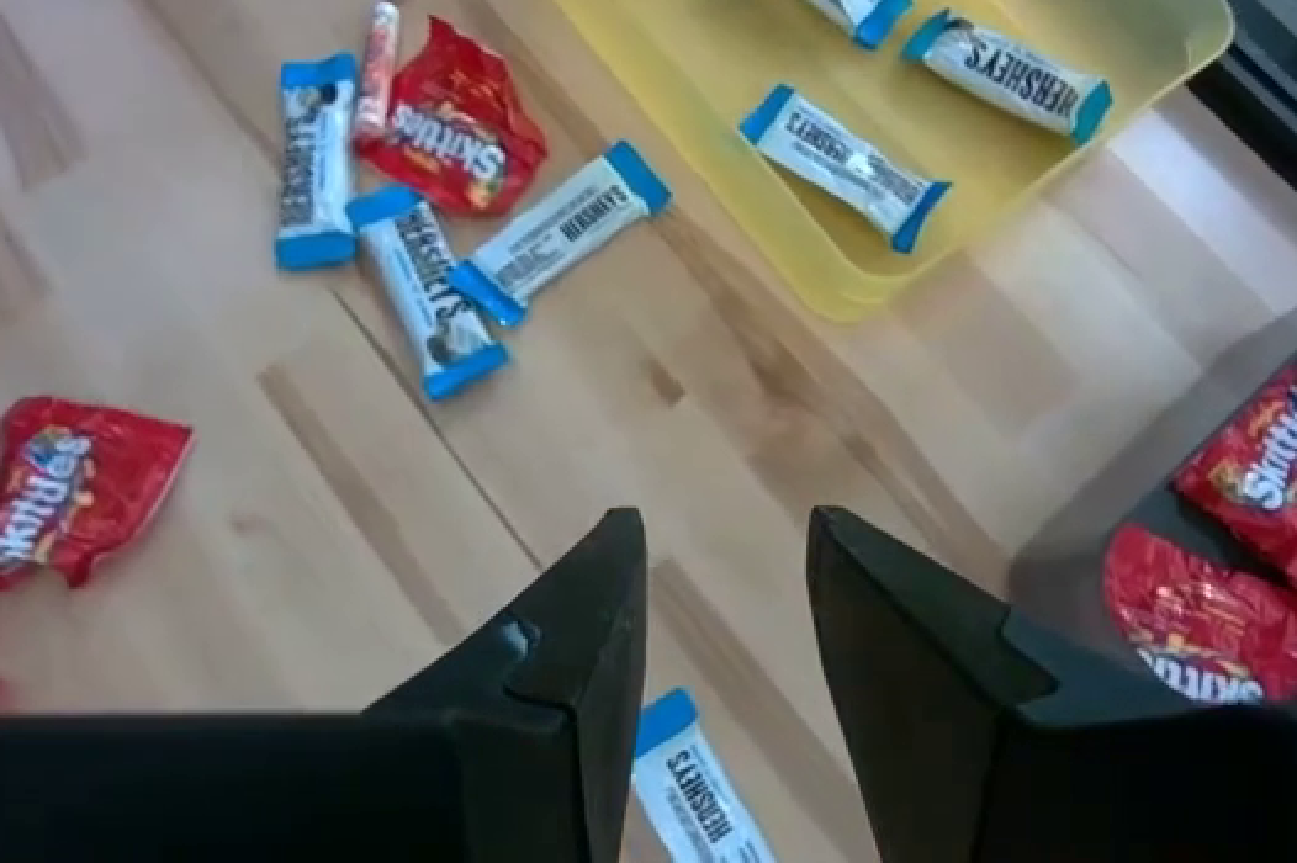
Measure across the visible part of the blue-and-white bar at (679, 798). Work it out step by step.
Physical size ≈ 3.0 cm
Opposite edges: (646, 815), (725, 775)
Size in pixels = √((725 - 646)² + (815 - 775)²) = 89 px
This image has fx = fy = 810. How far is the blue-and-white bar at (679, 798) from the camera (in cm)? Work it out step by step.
Distance = focal length × physical size / size in pixels = 810 × 3.0 / 89 = 27.3 cm
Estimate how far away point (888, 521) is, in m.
0.31
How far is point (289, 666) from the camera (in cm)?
28.9
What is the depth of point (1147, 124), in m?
0.36
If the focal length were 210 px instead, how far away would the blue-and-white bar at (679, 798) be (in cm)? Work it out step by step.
Distance = focal length × physical size / size in pixels = 210 × 3.0 / 89 = 7.1 cm
